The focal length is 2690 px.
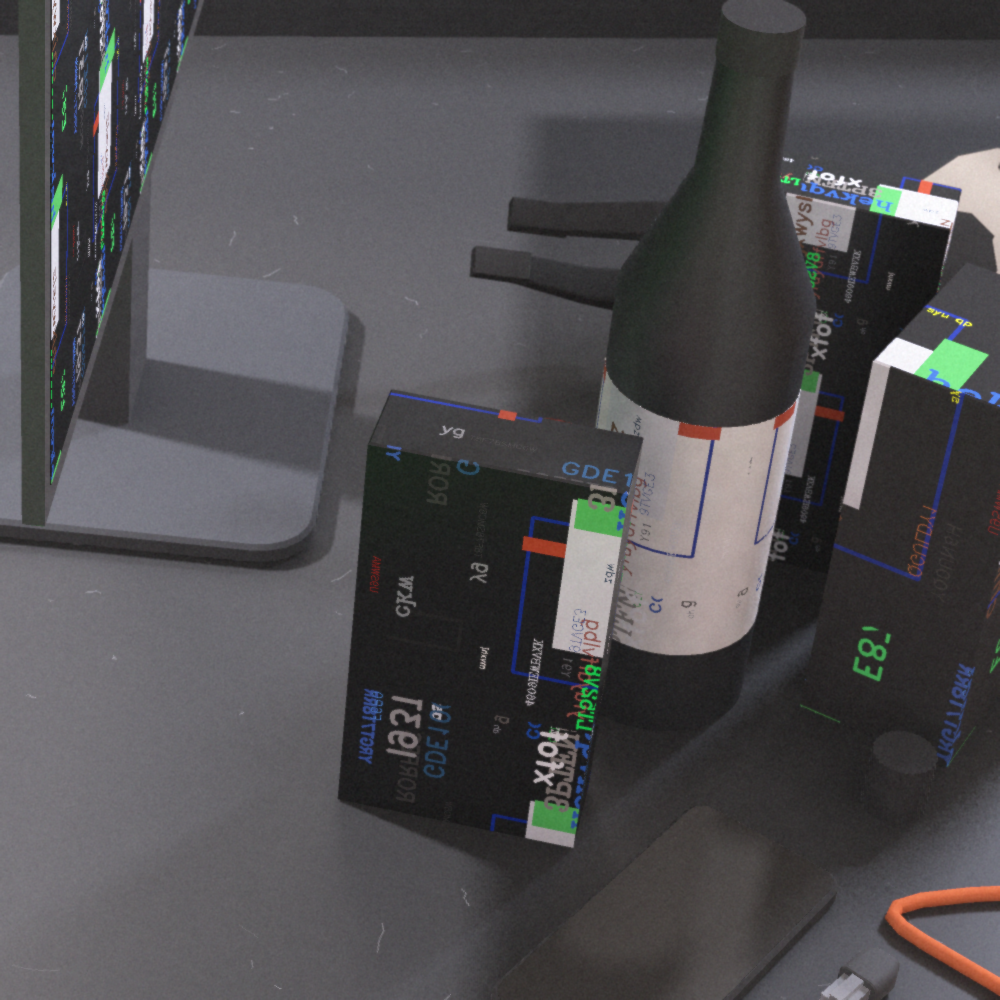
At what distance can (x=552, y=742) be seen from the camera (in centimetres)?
100.3

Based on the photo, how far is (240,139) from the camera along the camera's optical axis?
4.793 feet

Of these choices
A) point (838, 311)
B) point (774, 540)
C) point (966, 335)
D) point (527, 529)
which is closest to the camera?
point (527, 529)

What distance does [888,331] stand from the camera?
1.11 metres

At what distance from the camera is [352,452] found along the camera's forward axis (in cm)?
123.1

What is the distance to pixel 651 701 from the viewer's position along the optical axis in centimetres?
108.4

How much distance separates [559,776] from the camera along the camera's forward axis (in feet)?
3.32

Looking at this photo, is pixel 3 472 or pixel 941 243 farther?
pixel 3 472

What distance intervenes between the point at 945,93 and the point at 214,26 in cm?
43.2

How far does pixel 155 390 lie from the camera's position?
1238 millimetres

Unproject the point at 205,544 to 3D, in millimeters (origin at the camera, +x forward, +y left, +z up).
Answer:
(1150, 126, -19)

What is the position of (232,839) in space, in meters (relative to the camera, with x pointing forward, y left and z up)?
(1.017, 0.101, -0.128)

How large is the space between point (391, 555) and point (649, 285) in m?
0.14

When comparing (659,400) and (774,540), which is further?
(774,540)

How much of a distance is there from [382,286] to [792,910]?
466 millimetres

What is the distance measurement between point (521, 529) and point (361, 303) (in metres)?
0.41

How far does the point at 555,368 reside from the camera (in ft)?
4.28
